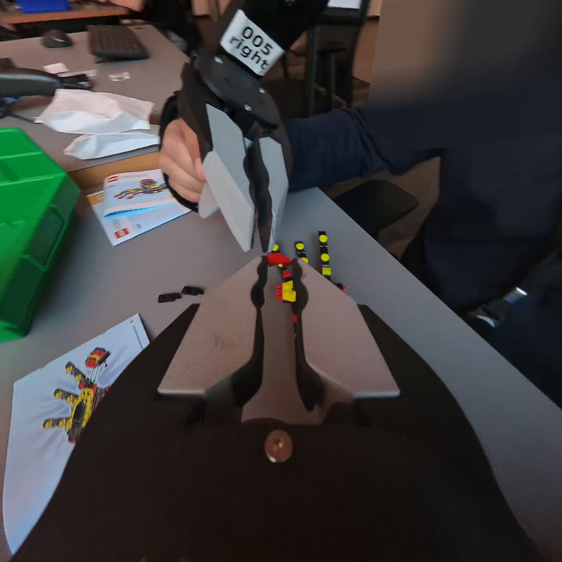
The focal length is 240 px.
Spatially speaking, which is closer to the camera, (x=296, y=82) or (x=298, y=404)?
(x=298, y=404)

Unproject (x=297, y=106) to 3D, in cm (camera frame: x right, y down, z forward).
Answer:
(8.2, -88.5, 119.5)

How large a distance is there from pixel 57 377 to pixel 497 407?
13.64 inches

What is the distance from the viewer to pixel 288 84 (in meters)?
1.34

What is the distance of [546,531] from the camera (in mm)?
138

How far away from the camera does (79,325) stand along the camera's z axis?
8.89 inches

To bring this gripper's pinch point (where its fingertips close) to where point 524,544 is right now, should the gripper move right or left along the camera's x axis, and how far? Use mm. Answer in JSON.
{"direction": "right", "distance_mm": 43}

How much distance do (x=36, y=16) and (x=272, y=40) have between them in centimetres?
253.8

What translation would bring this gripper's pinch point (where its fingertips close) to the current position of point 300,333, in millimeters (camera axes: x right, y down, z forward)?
(7, 33, -71)

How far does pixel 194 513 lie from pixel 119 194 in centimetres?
39.5

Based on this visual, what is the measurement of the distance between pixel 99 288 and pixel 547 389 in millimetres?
432

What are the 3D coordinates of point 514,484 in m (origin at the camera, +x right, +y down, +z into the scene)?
(0.149, 0.130, 0.150)

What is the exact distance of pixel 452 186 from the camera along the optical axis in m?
0.26

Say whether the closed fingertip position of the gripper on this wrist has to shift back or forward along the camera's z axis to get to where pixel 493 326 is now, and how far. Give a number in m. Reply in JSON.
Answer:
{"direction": "forward", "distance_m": 0.072}

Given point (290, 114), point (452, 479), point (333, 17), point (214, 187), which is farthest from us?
point (290, 114)

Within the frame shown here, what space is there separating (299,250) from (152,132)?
0.32m

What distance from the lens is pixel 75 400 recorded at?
180 mm

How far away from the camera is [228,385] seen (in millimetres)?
66

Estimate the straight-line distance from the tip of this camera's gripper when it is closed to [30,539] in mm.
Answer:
134

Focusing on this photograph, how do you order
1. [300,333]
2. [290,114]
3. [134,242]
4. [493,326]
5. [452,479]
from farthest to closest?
1. [290,114]
2. [134,242]
3. [493,326]
4. [300,333]
5. [452,479]

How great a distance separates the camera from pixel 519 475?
153 millimetres

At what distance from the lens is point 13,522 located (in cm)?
13.7

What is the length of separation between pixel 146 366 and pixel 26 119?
661mm

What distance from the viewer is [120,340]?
0.21 m

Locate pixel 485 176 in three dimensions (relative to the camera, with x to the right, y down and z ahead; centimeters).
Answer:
(19.8, -10.2, 22.9)

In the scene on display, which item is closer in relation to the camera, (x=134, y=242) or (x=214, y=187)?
(x=214, y=187)

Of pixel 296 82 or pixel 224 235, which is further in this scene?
pixel 296 82
